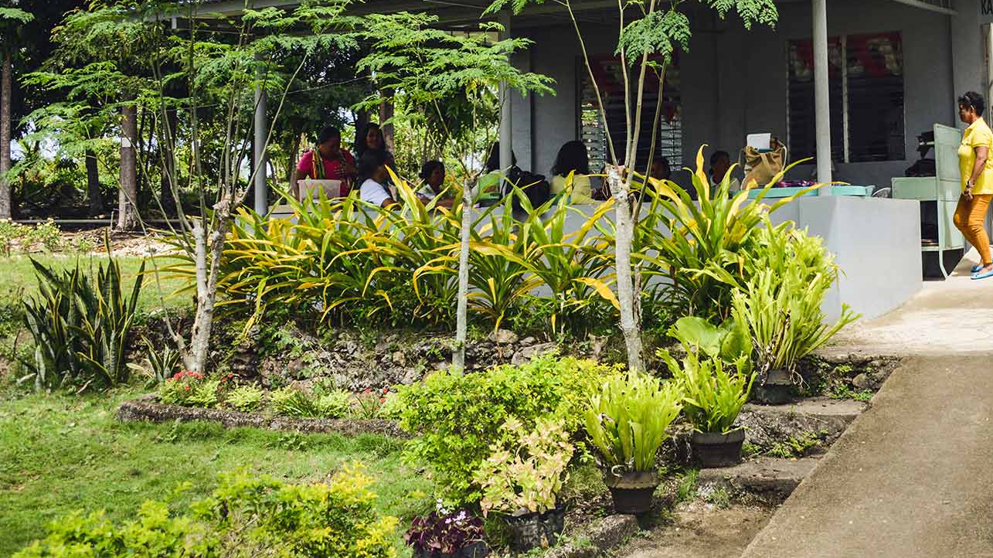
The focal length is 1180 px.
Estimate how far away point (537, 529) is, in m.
5.641
